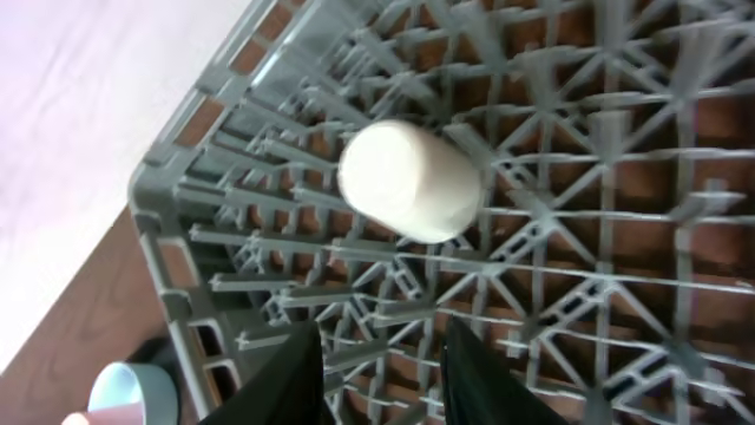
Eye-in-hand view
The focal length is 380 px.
[request] How far away from the viewer does the grey lattice dishwasher rack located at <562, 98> sit?
[reply] about 0.267 metres
[request] Is the white cup located at <409, 181> beyond where the jaws end up after a 0.08 metres advance along their pointing direction? True or false?
[reply] true
[request] how much to nudge the hand left or right for the grey lattice dishwasher rack
[reply] right 0.131 metres
[request] Would the gripper have to move left or right to meet the white cup located at <409, 181>?
[reply] right
